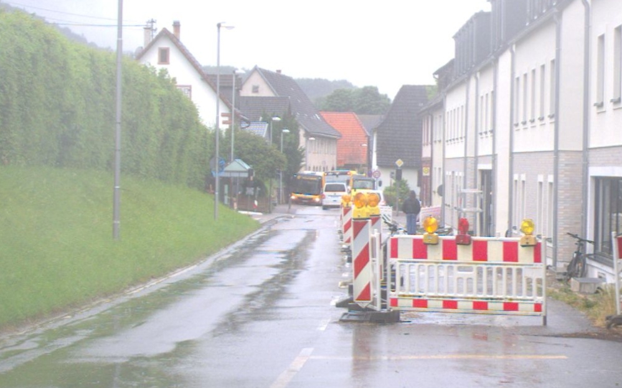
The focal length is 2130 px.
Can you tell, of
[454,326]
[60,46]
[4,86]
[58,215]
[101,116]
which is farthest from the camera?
[101,116]

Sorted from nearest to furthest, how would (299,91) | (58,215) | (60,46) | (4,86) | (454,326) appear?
(454,326)
(299,91)
(58,215)
(4,86)
(60,46)

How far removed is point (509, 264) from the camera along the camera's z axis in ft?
85.6

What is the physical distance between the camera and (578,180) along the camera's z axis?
47.5 meters

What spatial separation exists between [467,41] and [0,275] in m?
6.69

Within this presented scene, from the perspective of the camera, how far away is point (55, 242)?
1332 inches

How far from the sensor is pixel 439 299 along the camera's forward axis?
1046 inches

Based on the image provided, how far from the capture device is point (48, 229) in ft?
114

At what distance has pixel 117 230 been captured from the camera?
41752 millimetres

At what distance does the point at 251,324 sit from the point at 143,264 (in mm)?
12521

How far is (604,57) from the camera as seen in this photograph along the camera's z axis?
47.4 meters

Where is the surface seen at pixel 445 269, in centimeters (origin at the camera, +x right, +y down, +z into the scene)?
(168, 93, 2653)

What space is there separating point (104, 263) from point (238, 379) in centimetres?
913

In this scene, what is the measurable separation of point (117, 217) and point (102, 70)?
1565 centimetres

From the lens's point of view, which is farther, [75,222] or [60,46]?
[60,46]

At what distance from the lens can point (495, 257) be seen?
26.1 m

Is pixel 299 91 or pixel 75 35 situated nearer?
pixel 299 91

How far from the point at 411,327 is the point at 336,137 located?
8.38 feet

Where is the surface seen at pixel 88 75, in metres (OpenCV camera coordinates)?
(-6.04, -3.20, 58.16)

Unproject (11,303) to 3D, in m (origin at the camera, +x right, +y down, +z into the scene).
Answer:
(-3.59, 1.30, 25.69)

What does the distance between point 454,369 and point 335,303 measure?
5.59 feet

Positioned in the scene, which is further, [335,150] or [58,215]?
[58,215]

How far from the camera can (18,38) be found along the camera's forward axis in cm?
4715
